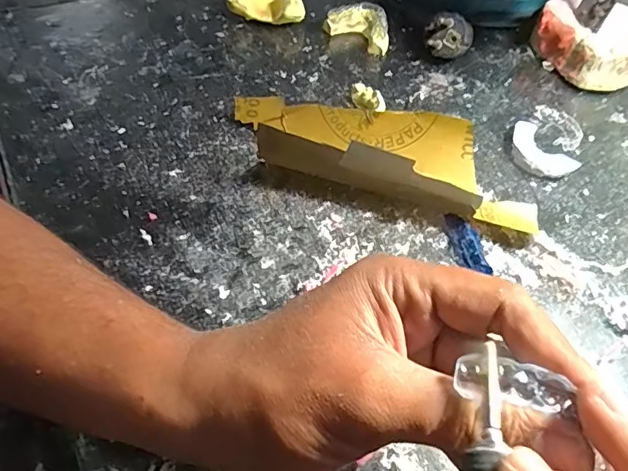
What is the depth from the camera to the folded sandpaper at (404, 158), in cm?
32.8
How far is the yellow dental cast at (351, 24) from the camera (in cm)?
44.3
